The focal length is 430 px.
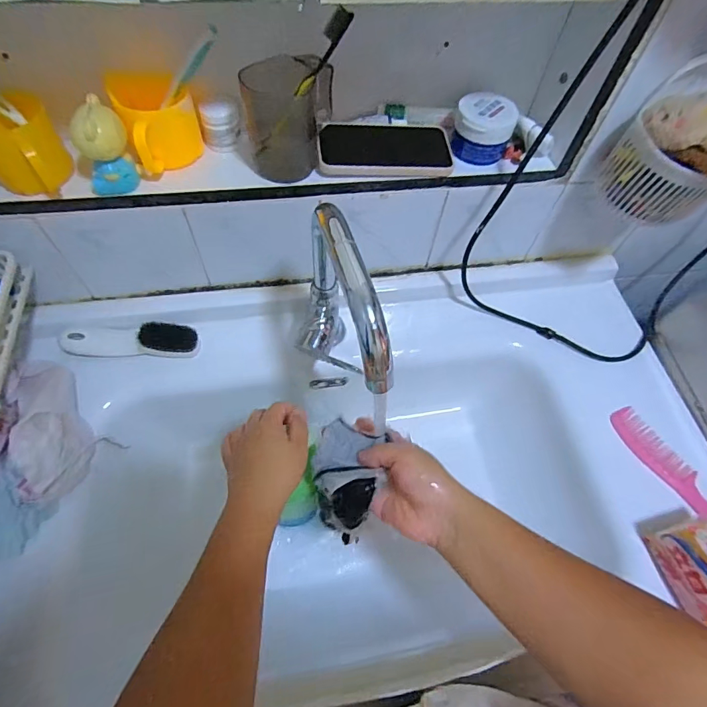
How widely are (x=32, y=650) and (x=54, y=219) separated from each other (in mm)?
443

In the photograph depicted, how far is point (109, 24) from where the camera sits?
1.525 feet

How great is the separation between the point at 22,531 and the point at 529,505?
23.19 inches

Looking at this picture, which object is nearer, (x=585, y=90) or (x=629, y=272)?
(x=585, y=90)

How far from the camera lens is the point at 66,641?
44.9 centimetres

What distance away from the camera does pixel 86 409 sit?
0.508m

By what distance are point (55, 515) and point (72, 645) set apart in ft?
0.451

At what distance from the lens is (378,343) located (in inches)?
12.54

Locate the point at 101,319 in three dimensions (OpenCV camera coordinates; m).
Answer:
(-0.323, -0.044, 0.547)

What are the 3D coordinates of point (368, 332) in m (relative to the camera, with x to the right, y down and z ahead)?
(0.011, -0.016, 0.317)

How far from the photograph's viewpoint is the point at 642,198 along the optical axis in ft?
1.480

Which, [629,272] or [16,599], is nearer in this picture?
[16,599]

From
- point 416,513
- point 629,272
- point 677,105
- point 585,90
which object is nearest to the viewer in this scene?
point 416,513

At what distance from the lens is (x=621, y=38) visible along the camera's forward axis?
1.285 ft

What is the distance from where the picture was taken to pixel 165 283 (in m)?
0.571

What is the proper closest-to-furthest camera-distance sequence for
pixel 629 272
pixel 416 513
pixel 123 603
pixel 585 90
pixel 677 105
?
pixel 416 513 < pixel 677 105 < pixel 585 90 < pixel 123 603 < pixel 629 272

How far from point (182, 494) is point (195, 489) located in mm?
19

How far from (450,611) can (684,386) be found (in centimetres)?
41.0

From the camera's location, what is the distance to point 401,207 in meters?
0.509

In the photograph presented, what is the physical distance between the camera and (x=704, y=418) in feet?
1.740

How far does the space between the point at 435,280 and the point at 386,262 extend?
0.255ft

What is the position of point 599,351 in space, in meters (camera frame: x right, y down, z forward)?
(0.338, -0.002, 0.586)

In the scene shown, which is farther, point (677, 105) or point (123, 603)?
point (123, 603)
